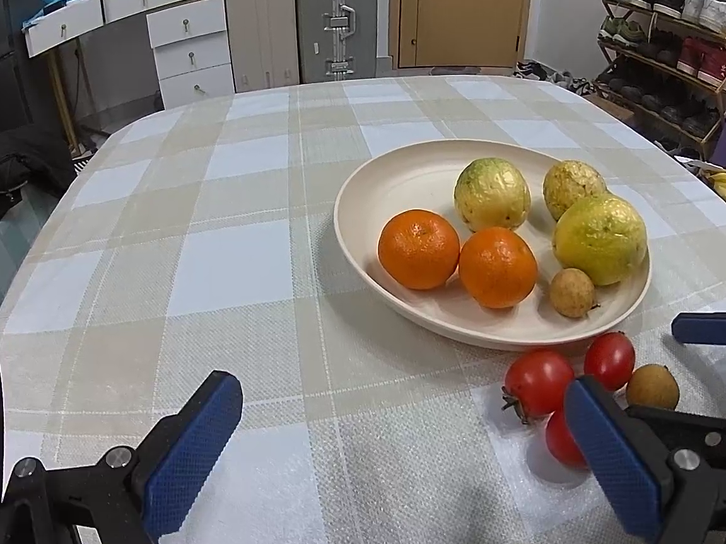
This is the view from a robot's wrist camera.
The estimated width of the orange seen at <417, 244> is 4.9 cm.
The z-distance from the camera to the orange seen at <417, 244> is 22.0 cm.
The picture puts the cream plate seen at <417, 175> at a depth of 33.1 cm.
